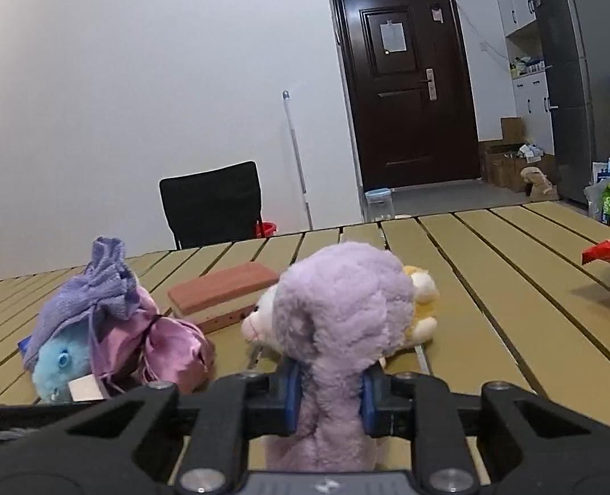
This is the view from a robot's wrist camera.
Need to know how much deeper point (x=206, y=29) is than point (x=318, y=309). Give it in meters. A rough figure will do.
1.6
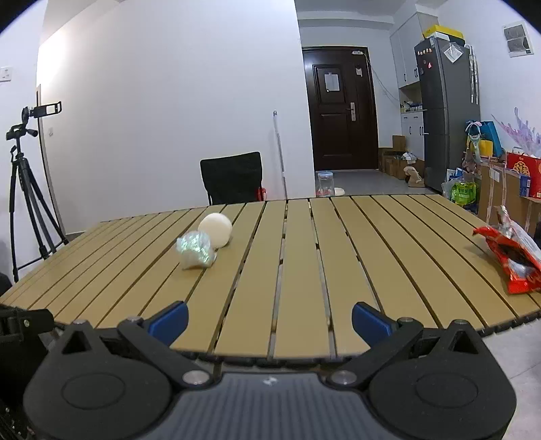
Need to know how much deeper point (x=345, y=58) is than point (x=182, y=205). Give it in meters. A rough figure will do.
1.1
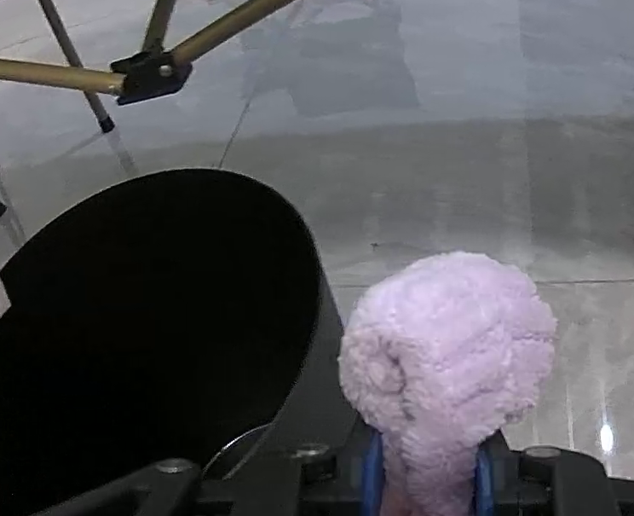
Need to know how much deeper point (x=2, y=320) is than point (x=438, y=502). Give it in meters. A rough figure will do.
0.2
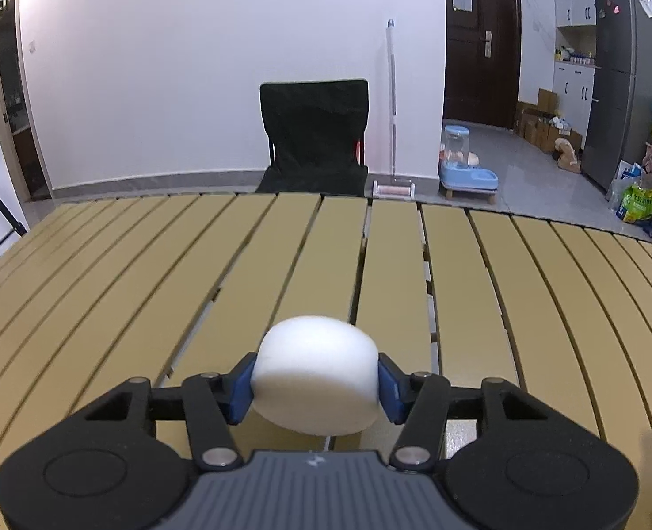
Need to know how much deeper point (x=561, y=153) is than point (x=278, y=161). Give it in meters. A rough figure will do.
1.1
